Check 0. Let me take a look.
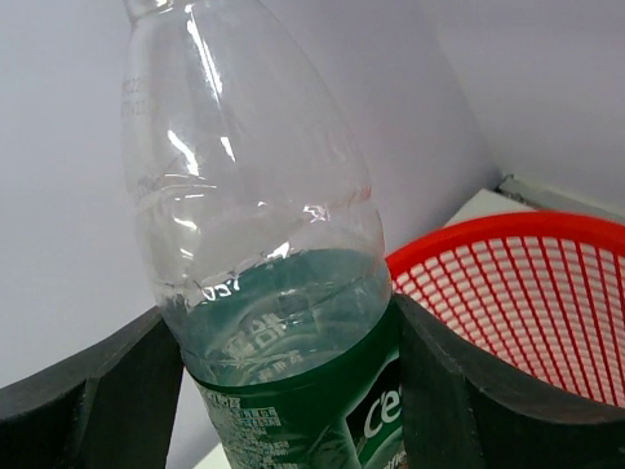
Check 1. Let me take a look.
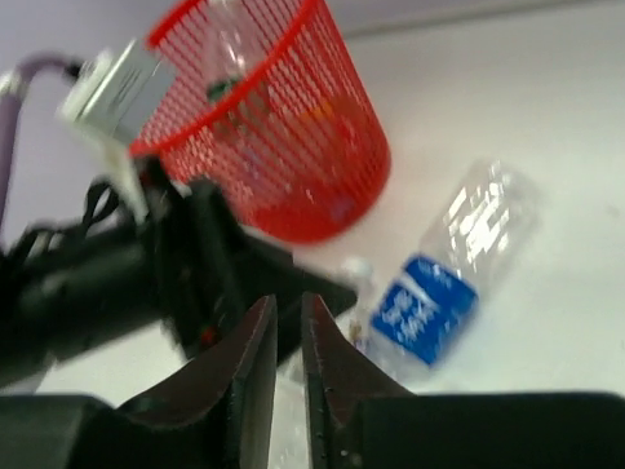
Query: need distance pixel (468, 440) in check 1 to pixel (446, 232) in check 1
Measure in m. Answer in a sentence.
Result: The estimated distance from pixel (446, 232) in check 1 to pixel (468, 440) in check 1 is 0.446 m.
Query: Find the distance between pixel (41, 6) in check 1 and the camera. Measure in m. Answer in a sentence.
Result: Pixel (41, 6) in check 1 has a depth from the camera of 0.676 m.
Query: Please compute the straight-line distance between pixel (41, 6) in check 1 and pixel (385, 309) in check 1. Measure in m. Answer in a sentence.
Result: Pixel (41, 6) in check 1 and pixel (385, 309) in check 1 sit about 0.625 m from each other.
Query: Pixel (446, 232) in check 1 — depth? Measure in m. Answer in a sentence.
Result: The z-distance from the camera to pixel (446, 232) in check 1 is 0.464 m.
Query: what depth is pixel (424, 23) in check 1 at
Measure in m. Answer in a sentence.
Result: The z-distance from the camera to pixel (424, 23) in check 1 is 0.650 m.
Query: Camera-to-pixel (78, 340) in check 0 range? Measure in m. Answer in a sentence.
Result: The depth at pixel (78, 340) in check 0 is 0.546 m.
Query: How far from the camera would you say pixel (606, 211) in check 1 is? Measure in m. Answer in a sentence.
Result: Pixel (606, 211) in check 1 sits 0.394 m from the camera.
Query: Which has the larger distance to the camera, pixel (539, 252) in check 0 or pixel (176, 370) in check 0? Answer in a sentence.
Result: Comparing pixel (176, 370) in check 0 and pixel (539, 252) in check 0, the more distant object is pixel (539, 252) in check 0.
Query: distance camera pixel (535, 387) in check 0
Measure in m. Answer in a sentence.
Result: In camera coordinates, pixel (535, 387) in check 0 has a depth of 0.080 m.
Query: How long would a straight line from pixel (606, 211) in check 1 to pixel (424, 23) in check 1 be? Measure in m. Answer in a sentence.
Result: The real-world distance between pixel (606, 211) in check 1 and pixel (424, 23) in check 1 is approximately 0.368 m.
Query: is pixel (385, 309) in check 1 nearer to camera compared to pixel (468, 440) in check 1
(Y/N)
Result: N
